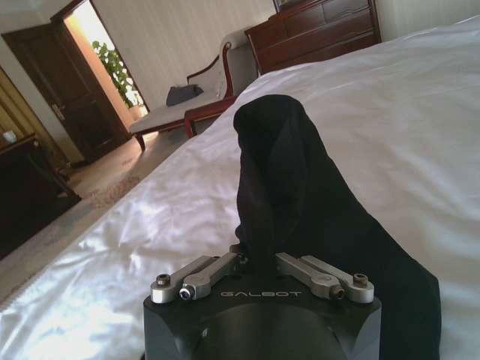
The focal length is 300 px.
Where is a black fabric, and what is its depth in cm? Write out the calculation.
Location: (178, 94)
Opposite edges: (167, 98), (199, 86)
Span in pixels = sqrt((199 - 167)^2 + (98 - 86)^2) = 34 px
Real span ≈ 43.4 cm
Depth = focal length * real span / span in pixels = 300 * 43.4 / 34 = 382.9 cm
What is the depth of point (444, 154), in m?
0.442
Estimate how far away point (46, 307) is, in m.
0.500
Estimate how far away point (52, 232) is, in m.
2.684
